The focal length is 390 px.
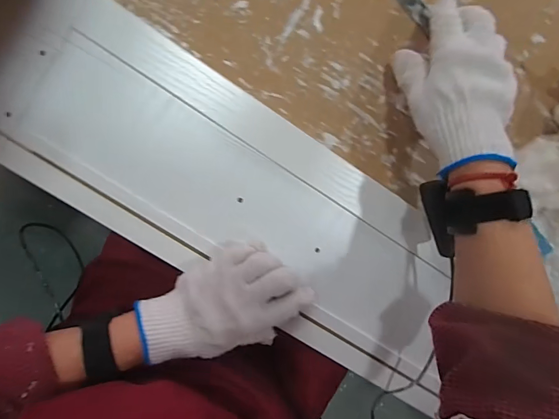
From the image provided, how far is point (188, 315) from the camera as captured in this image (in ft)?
1.07

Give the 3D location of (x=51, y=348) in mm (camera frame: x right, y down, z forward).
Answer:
(-187, 114, 294)

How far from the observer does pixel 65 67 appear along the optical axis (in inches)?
13.20

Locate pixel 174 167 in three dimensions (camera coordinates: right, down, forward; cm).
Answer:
(-10.1, -4.0, 36.6)

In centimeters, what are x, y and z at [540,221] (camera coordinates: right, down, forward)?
(27.5, 1.4, 44.2)

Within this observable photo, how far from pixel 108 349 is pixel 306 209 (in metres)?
0.23

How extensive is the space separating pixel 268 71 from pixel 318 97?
0.181ft

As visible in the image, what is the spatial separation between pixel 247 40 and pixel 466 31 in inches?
7.37

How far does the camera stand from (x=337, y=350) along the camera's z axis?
411 millimetres

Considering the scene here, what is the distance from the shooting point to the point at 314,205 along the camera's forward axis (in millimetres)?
392

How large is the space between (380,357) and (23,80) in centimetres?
44.2

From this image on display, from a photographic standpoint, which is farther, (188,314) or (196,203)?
(196,203)

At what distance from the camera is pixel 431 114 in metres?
0.33

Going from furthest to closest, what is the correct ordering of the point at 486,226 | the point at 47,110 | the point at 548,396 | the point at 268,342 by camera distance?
the point at 268,342, the point at 47,110, the point at 486,226, the point at 548,396

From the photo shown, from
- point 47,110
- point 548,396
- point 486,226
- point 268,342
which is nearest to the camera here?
point 548,396

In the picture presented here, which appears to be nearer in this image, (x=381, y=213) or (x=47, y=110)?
(x=47, y=110)

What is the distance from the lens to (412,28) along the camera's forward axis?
15.83 inches

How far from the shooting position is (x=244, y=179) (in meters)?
0.38

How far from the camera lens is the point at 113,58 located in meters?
0.34

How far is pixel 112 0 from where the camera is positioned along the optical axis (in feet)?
1.13

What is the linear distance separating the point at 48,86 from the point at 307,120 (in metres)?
0.24

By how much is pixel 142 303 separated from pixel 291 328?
6.05 inches

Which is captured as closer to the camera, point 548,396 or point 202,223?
point 548,396
